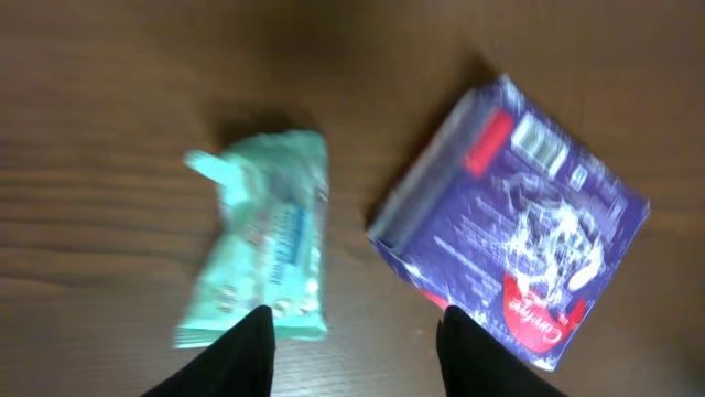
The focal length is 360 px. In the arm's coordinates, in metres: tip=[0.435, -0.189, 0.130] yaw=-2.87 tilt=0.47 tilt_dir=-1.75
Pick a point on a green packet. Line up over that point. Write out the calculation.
Green packet: at (262, 270)
Where the gripper would land: (312, 253)
Gap right in the picture ~ -0.026 m
Gap up in the picture ~ -0.007 m
Picture right, in the arm's axes = (cos(yaw), sin(yaw)) = (cos(-2.87), sin(-2.87)) = (-0.963, -0.268)
Picture up, in the arm's axes = (-sin(yaw), cos(yaw)) = (0.268, -0.963)
Move = gap right * picture right + gap up * picture up = -0.026 * (-0.963, -0.268) + (-0.007) * (0.268, -0.963) = (0.023, 0.014) m
New position = tip + move = (0.435, -0.189) + (0.023, 0.014) = (0.458, -0.175) m
Length of the move = sqrt(0.023**2 + 0.014**2) = 0.027 m
Already lined up (within 0.02 m)? 0.027 >= 0.02, so no
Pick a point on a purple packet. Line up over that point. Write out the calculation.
Purple packet: at (510, 220)
Where the gripper would land: (312, 253)
Gap right in the picture ~ 0.100 m
Gap up in the picture ~ 0.021 m
Picture right, in the arm's axes = (cos(yaw), sin(yaw)) = (cos(-2.87), sin(-2.87)) = (-0.963, -0.268)
Picture up, in the arm's axes = (-sin(yaw), cos(yaw)) = (0.268, -0.963)
Move = gap right * picture right + gap up * picture up = 0.100 * (-0.963, -0.268) + 0.021 * (0.268, -0.963) = (-0.091, -0.047) m
New position = tip + move = (0.435, -0.189) + (-0.091, -0.047) = (0.344, -0.236) m
Length of the move = sqrt((-0.091)**2 + (-0.047)**2) = 0.102 m
Already lined up (within 0.02 m)? 0.102 >= 0.02, so no
